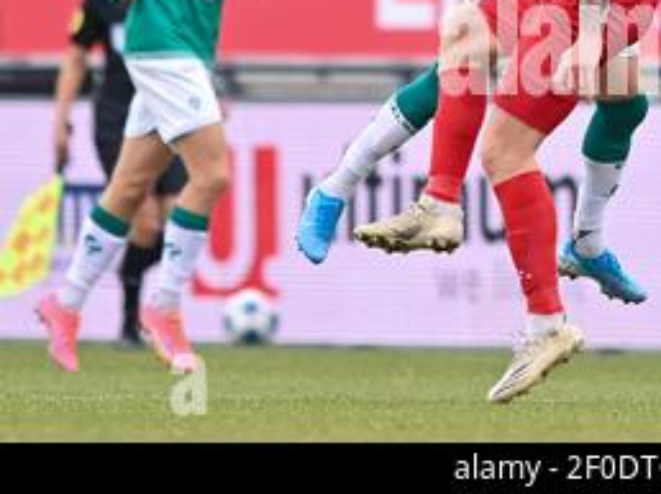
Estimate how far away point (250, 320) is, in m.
16.500
